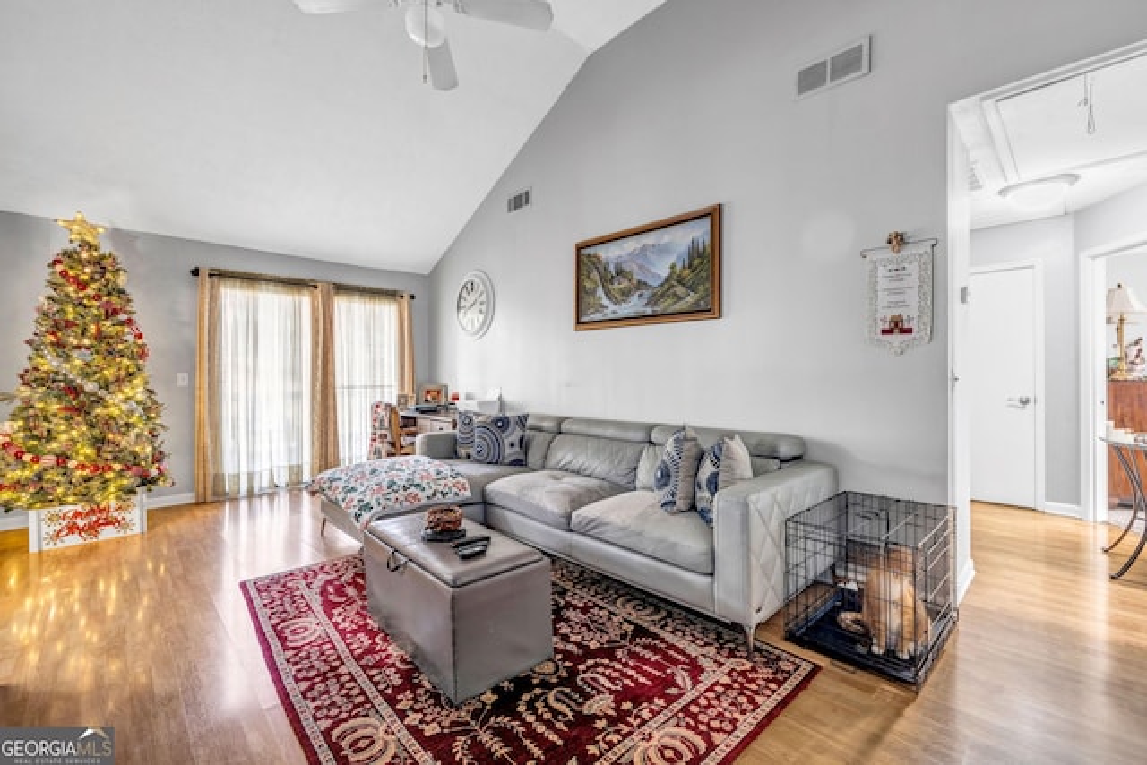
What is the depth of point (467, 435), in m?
4.27
